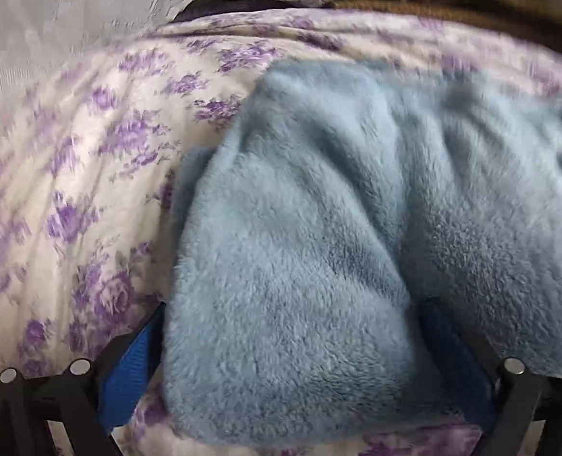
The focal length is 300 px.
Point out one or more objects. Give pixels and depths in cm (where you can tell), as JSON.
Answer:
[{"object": "blue fleece garment", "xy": [350, 233], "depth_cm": 11.1}, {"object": "flowered bedsheet", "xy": [35, 205]}]

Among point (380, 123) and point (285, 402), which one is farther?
point (380, 123)

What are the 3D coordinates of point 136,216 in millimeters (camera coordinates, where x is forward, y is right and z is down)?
(162, -86, -6)

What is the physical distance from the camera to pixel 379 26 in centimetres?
26.6

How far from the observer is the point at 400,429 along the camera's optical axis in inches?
3.21

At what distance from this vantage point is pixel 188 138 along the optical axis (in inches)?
8.56

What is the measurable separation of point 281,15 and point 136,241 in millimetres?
333

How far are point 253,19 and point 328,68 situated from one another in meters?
0.24

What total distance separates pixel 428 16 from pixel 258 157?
0.52 m

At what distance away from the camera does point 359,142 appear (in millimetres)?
130

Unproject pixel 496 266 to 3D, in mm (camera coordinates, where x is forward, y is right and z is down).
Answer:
(88, 79, 15)

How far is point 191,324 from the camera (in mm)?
93

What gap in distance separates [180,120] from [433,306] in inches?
9.23

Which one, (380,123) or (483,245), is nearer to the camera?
(483,245)

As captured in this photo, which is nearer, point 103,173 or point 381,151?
point 381,151

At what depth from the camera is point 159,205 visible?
0.17 m

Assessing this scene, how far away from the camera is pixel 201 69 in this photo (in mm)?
290

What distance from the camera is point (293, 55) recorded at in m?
0.27
